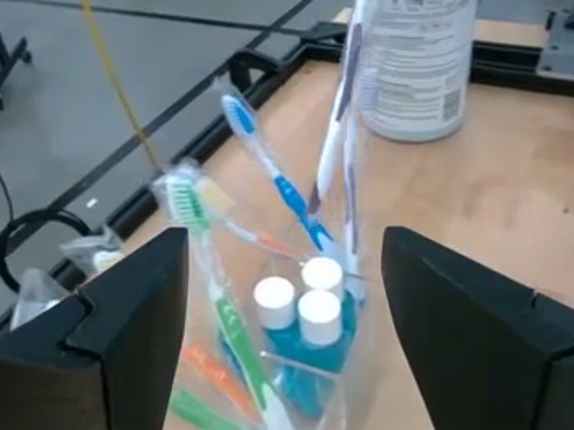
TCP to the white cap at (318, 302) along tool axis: 14cm
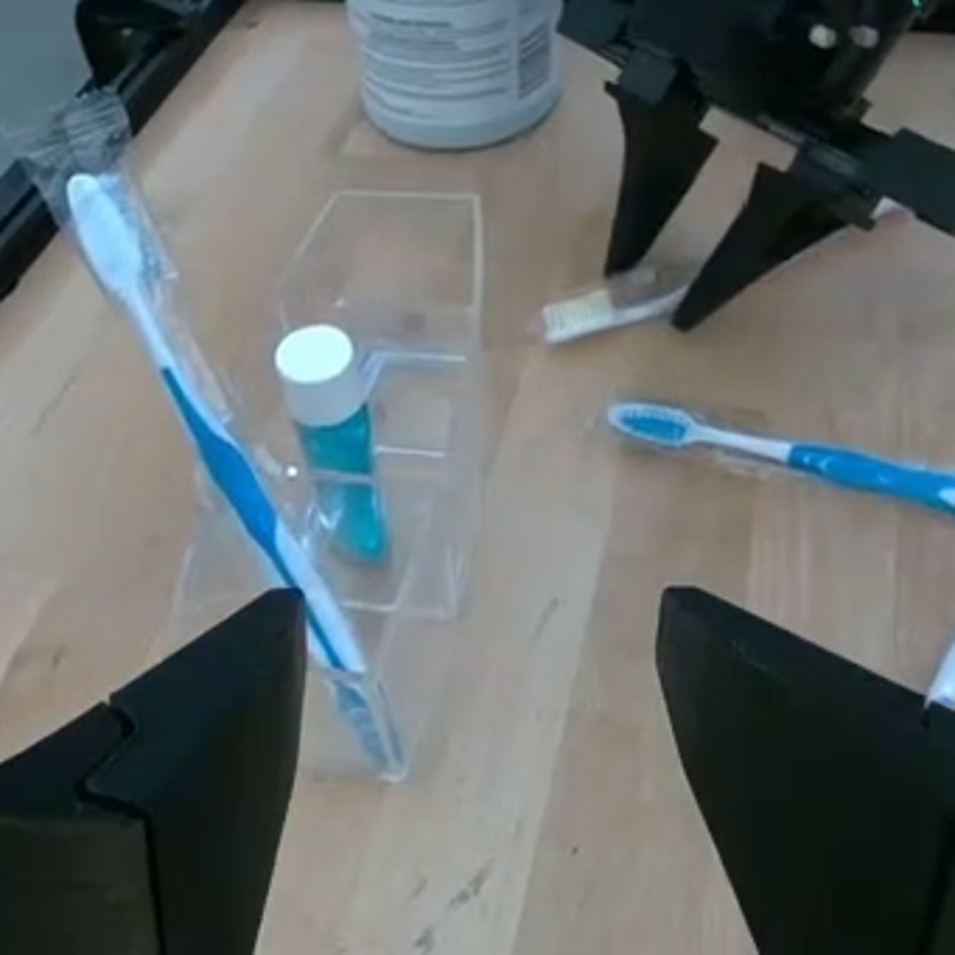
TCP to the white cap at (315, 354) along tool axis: 15cm
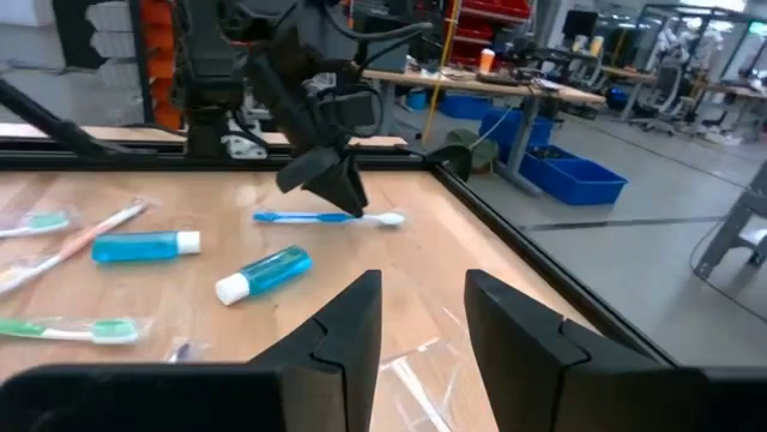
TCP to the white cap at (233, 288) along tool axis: 20cm
